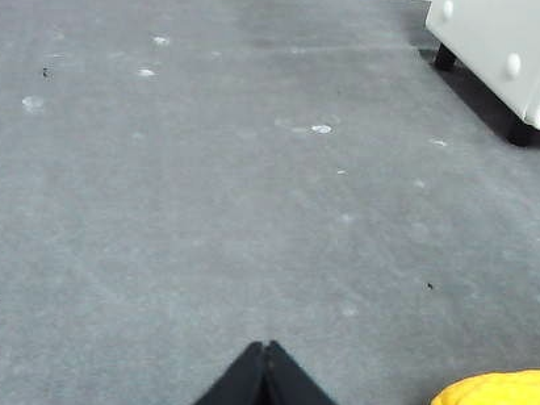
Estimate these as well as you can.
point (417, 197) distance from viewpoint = 39 cm
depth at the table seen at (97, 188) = 35 cm
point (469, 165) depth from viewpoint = 44 cm
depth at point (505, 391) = 22 cm
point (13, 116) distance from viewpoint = 40 cm
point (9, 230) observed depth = 30 cm
